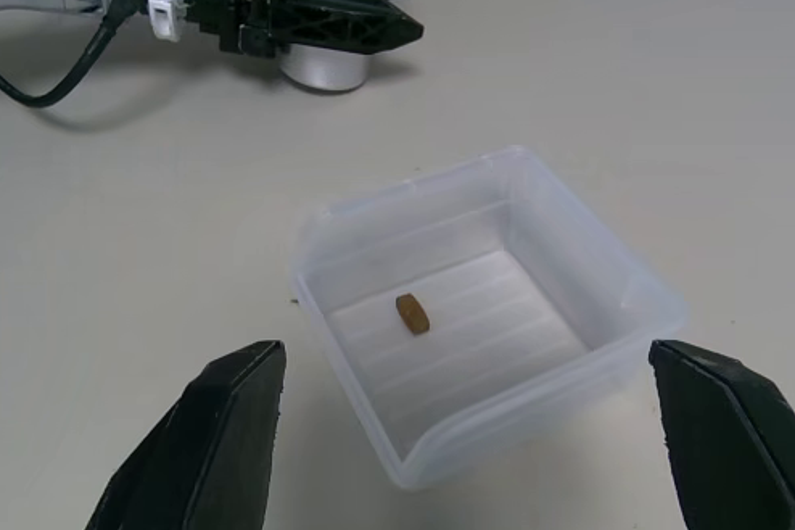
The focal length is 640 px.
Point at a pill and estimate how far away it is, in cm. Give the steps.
Pixel: (414, 313)
Opposite edges: (400, 295), (423, 332)
Span in pixels = sqrt((423 - 400)**2 + (332 - 295)**2) = 44 px
Physical span ~ 1.6 cm
Distance from the camera = focal length * physical span / span in pixels = 640 * 1.6 / 44 = 23.3 cm
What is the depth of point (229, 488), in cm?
9.0
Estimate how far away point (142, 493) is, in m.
0.079
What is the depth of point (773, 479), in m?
0.081
